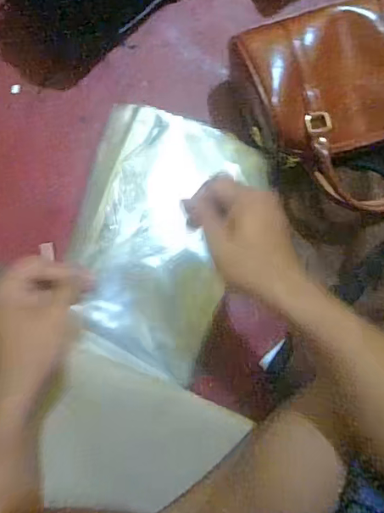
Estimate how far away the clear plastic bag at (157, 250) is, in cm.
57.5
